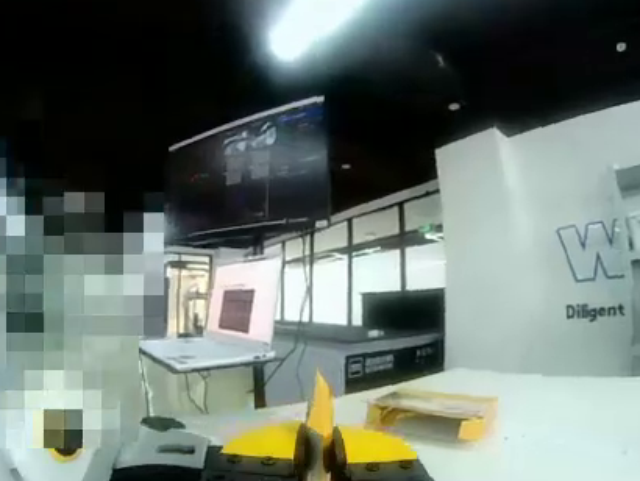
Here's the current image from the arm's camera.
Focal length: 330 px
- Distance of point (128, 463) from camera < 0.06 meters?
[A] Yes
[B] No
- [B]
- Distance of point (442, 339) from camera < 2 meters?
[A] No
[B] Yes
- [A]
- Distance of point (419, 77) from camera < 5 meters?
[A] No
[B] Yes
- [B]
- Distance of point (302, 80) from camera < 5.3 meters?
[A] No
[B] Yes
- [B]
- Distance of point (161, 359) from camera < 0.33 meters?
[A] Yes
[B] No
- [B]
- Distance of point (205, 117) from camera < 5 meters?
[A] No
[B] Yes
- [B]
